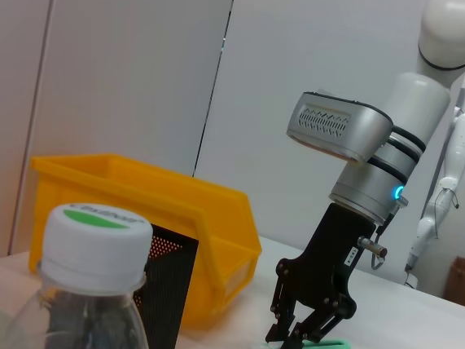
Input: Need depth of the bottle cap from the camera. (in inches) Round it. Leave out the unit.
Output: 6
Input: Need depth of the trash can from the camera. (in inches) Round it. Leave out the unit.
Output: 18
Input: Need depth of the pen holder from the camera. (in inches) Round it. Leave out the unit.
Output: 14
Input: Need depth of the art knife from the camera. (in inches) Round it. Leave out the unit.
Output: 19
